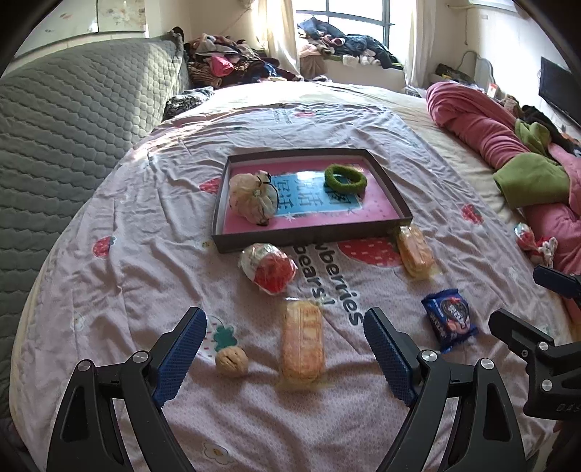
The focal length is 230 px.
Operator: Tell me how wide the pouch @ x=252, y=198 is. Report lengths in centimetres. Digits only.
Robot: 7.6
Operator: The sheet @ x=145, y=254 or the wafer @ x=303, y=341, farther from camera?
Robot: sheet
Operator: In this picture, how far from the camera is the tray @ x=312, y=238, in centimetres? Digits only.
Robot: 31.9
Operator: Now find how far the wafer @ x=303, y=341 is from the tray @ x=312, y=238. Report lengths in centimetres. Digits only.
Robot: 15.7
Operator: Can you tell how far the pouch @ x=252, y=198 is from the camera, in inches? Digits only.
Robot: 13.3
